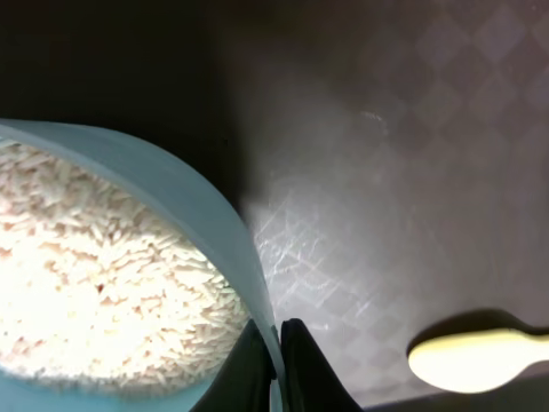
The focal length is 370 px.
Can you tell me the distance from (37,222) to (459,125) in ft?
0.439

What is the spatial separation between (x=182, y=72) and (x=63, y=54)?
3.1 cm

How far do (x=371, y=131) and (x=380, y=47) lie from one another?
2.4 centimetres

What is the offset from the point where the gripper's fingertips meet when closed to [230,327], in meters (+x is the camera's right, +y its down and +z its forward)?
(-0.013, 0.007, 0.030)

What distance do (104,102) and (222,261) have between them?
0.201 feet

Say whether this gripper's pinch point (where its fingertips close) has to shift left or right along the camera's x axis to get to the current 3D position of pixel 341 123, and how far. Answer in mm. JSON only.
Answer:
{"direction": "right", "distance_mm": 22}

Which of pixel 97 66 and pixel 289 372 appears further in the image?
pixel 97 66

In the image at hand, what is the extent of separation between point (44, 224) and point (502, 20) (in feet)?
0.483

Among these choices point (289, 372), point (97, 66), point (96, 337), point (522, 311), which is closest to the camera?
point (289, 372)

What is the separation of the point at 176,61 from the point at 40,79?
0.037m

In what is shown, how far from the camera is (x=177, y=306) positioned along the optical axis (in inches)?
4.85

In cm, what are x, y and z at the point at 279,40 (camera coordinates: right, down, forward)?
(0.1, -4.6, 10.2)

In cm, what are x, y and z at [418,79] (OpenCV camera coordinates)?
(4.3, -3.8, 11.1)

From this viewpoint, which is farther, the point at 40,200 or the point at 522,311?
the point at 522,311

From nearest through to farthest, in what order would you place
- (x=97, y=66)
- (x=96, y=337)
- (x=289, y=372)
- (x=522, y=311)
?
(x=289, y=372) → (x=97, y=66) → (x=96, y=337) → (x=522, y=311)

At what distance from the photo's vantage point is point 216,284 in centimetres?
12.3

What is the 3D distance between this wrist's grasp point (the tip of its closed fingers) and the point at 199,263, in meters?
0.037

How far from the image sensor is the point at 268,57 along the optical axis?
0.104 m

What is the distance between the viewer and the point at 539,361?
16.0 cm

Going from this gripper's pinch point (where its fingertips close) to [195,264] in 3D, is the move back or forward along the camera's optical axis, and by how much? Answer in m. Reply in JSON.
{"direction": "forward", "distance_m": 0.026}

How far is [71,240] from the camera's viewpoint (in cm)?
11.4

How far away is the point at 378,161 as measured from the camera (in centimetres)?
12.0

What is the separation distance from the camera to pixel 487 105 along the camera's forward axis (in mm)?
116

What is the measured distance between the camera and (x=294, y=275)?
0.135 m

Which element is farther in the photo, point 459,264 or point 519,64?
point 459,264

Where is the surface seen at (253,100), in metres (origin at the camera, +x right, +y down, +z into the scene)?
(-0.006, -0.031, 0.108)

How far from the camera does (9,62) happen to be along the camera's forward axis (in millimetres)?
98
